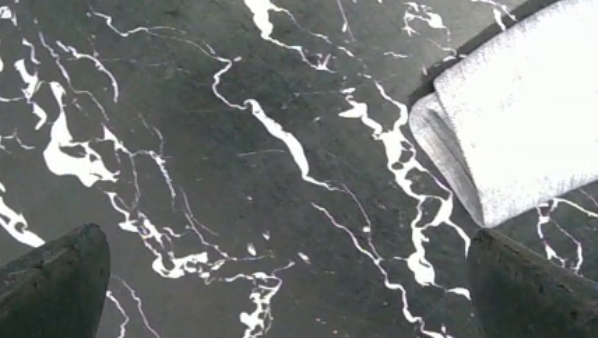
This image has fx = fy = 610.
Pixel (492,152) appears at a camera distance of 27.0 centimetres.
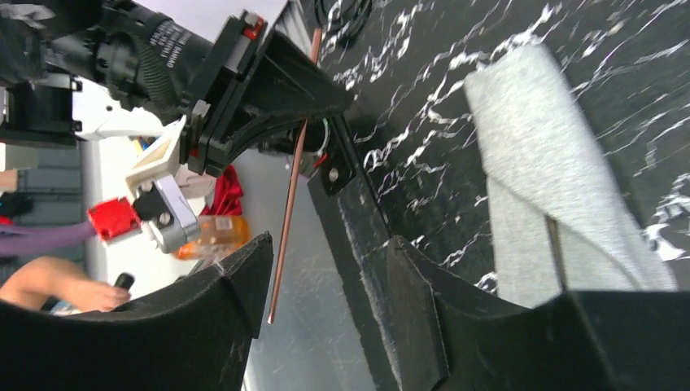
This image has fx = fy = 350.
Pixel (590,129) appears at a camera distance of 30.1 centimetres.
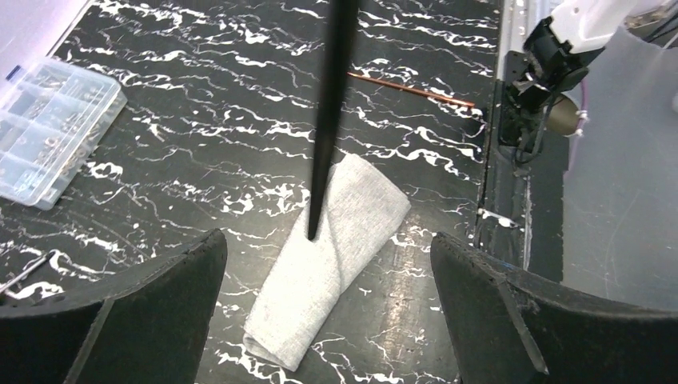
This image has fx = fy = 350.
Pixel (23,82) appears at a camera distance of 48.4 centimetres.
